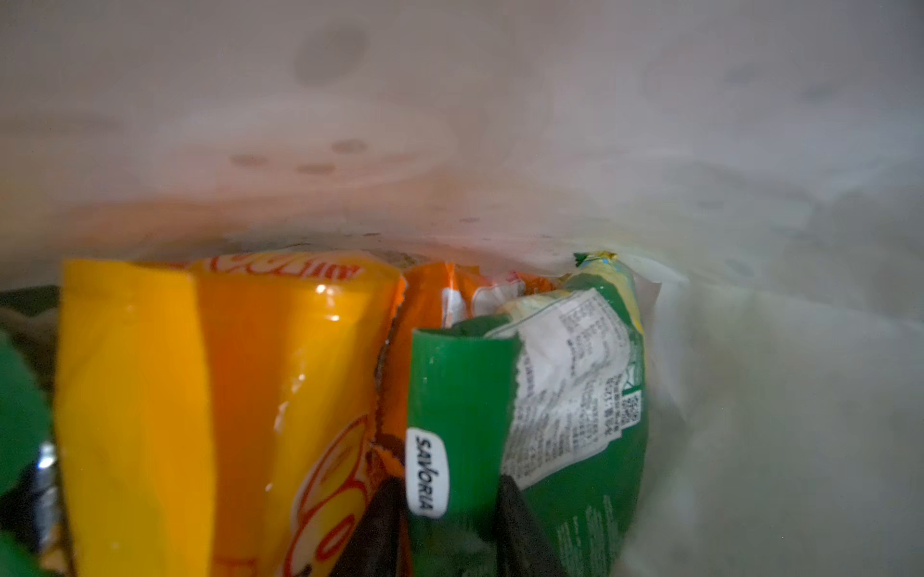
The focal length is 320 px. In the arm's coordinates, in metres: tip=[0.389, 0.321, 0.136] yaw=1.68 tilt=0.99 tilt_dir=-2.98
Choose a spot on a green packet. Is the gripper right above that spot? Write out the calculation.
Green packet: pixel (460, 390)
Going straight down, the gripper lands at: (441, 495)
Error right in the image ≈ 0.008 m
Error up in the image ≈ 0.019 m
Image right, in the arm's axes = (cos(yaw), sin(yaw)) = (cos(1.68), sin(1.68)) = (-0.109, 0.994)
Image up, in the arm's axes = (-sin(yaw), cos(yaw)) = (-0.994, -0.109)
Move = error right × image right + error up × image up = 0.008 × (-0.109, 0.994) + 0.019 × (-0.994, -0.109) = (-0.020, 0.006) m
Target = tip + move = (0.389, 0.321) + (-0.020, 0.006) = (0.369, 0.327) m
Length of the move = √((-0.020)² + 0.006²) = 0.021 m
Lined up (within 0.02 m)? 0.021 ≥ 0.02, so no
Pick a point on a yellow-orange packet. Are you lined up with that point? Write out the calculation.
Yellow-orange packet: pixel (200, 399)
Going straight down, the gripper lands at: (441, 495)
Error right in the image ≈ -0.044 m
Error up in the image ≈ 0.015 m
Image right, in the arm's axes = (cos(yaw), sin(yaw)) = (cos(1.68), sin(1.68)) = (-0.109, 0.994)
Image up, in the arm's axes = (-sin(yaw), cos(yaw)) = (-0.994, -0.109)
Move = error right × image right + error up × image up = -0.044 × (-0.109, 0.994) + 0.015 × (-0.994, -0.109) = (-0.010, -0.045) m
Target = tip + move = (0.389, 0.321) + (-0.010, -0.045) = (0.379, 0.276) m
Length of the move = √((-0.010)² + (-0.045)²) = 0.046 m
Lined up (within 0.02 m)? 0.046 ≥ 0.02, so no
